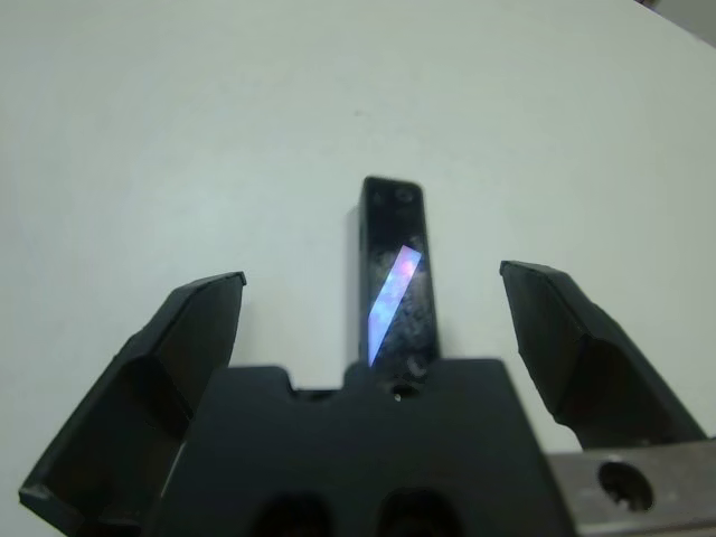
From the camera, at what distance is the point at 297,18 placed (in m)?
0.198

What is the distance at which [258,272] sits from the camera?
122 millimetres

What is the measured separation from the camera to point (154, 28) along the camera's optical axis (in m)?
0.168

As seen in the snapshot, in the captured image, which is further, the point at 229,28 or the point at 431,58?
the point at 431,58

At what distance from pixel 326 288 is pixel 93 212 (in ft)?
0.286

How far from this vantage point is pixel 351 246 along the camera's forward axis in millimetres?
136

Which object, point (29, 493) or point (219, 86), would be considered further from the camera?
point (219, 86)

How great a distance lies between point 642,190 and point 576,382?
7.43 inches

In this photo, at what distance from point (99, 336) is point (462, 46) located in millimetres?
264

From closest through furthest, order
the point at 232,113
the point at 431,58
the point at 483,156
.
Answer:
the point at 232,113 < the point at 483,156 < the point at 431,58

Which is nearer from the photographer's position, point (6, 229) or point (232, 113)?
point (6, 229)

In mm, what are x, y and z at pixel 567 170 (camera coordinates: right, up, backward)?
(115, 67, -191)

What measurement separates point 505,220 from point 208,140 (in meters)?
0.140

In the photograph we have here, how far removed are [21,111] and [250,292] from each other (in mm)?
125

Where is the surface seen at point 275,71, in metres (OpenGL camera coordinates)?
(-0.049, 0.113, -0.173)

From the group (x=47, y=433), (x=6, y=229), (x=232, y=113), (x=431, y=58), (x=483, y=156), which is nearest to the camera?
(x=47, y=433)

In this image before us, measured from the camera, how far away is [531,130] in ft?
0.658

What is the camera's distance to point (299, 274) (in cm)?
12.5

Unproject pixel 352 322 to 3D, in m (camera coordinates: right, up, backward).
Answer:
(-0.006, -0.013, -0.121)

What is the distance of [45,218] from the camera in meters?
0.113

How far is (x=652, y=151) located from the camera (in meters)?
0.223

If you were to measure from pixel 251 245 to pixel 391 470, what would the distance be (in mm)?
103

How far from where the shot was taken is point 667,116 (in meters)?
0.252
